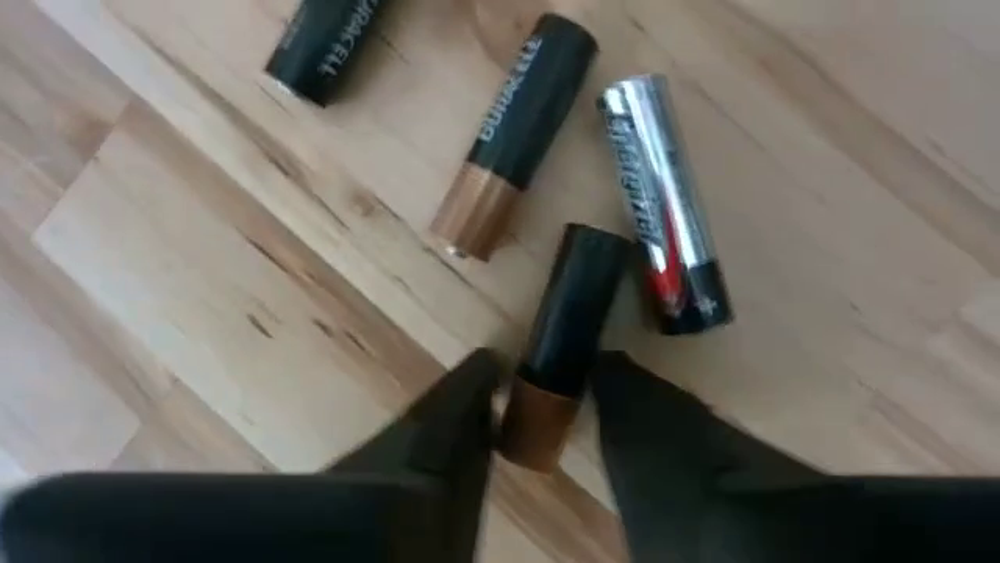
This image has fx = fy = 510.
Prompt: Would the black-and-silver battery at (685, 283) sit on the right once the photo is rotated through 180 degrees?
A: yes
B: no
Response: B

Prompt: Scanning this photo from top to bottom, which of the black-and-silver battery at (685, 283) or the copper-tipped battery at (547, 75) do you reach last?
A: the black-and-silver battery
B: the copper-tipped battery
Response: A

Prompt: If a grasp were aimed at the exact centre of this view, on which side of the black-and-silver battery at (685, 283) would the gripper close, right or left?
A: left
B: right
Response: A

